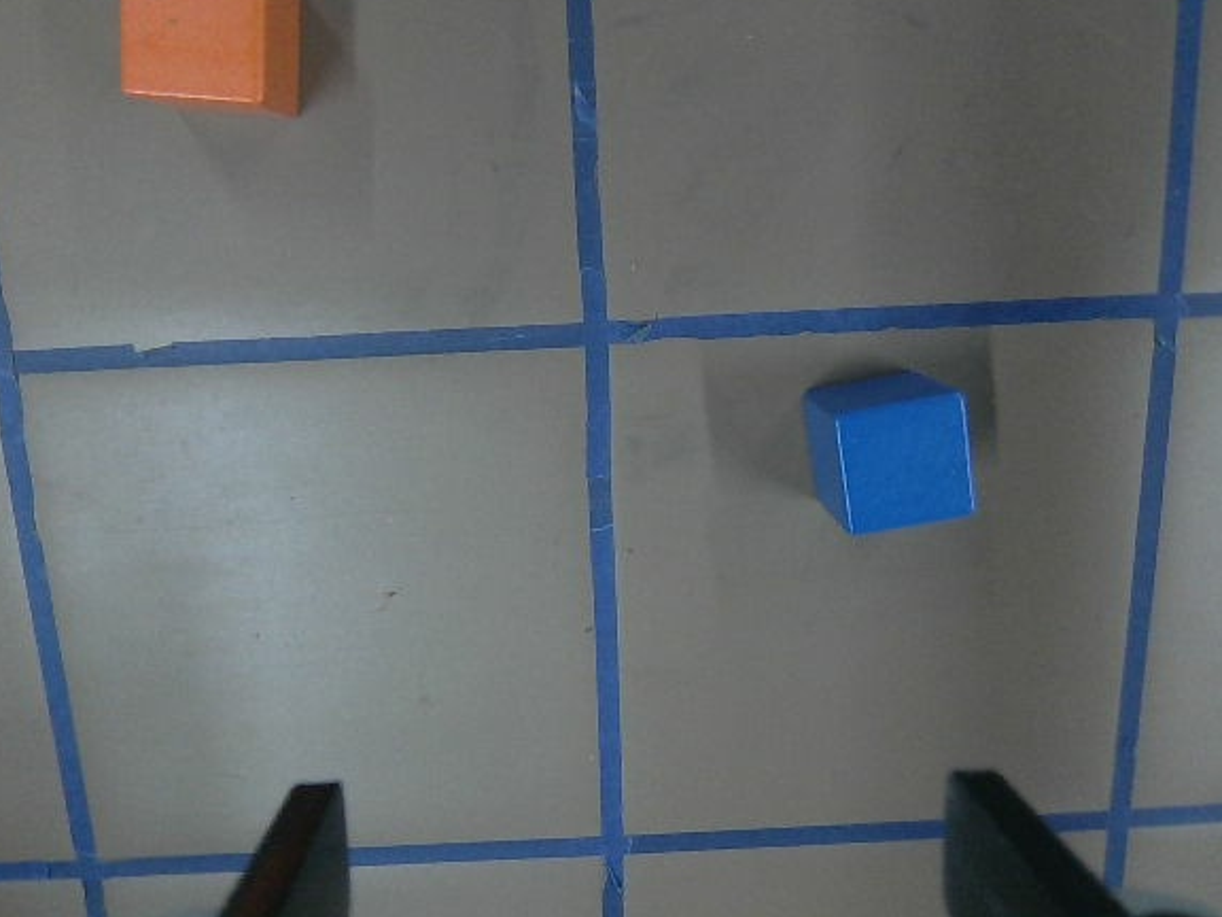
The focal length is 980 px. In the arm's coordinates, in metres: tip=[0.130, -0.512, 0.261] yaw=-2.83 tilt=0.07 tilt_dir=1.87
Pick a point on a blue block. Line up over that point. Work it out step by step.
Blue block: pixel (889, 442)
Spot straight below the gripper: (597, 481)
Error right in the image ≈ 0.108 m
Error up in the image ≈ 0.023 m
Image right, in the arm's axes = (cos(yaw), sin(yaw)) = (cos(-2.83), sin(-2.83)) = (-0.952, -0.307)
Image up, in the arm's axes = (-sin(yaw), cos(yaw)) = (0.307, -0.952)
Move = error right × image right + error up × image up = 0.108 × (-0.952, -0.307) + 0.023 × (0.307, -0.952) = (-0.096, -0.055) m
Goal = tip + move = (0.130, -0.512) + (-0.096, -0.055) = (0.034, -0.567) m
Length of the move = √((-0.096)² + (-0.055)²) = 0.111 m
Lined up already (within 0.02 m)? 0.111 ≥ 0.02, so no
